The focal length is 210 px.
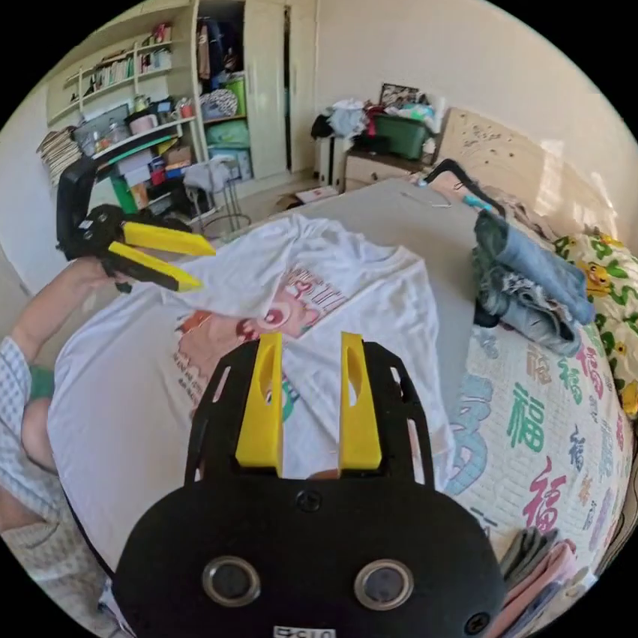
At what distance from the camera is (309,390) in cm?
28.0

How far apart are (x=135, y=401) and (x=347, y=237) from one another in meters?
0.581

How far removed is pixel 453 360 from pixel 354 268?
0.277 metres

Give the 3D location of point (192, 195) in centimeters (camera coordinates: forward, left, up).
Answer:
(150.9, 110.3, 112.6)

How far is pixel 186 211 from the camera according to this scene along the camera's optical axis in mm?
2015

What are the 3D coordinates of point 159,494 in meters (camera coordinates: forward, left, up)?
(0.166, 0.214, -0.228)

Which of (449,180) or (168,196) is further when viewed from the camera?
(168,196)

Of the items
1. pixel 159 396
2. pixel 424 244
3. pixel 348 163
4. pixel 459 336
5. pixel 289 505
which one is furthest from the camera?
pixel 348 163

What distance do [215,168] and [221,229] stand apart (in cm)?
72.3

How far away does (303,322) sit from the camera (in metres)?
0.354

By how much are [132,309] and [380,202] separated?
0.937 m

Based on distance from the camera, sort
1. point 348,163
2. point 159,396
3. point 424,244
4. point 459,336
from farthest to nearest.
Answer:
point 348,163
point 424,244
point 459,336
point 159,396

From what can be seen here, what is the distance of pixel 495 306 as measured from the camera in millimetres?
378

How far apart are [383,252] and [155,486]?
0.641m

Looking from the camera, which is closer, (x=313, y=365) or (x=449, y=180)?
(x=313, y=365)

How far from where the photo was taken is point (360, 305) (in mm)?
387

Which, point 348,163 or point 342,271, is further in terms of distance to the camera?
point 348,163

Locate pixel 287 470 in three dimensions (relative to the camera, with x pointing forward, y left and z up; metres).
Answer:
(0.215, 0.038, -0.184)

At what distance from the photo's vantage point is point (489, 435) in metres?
0.242

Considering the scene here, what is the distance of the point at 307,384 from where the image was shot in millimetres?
285

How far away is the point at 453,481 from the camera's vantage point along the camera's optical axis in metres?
0.203

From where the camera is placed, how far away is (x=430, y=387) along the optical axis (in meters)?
0.289

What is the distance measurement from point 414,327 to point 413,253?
0.272 m
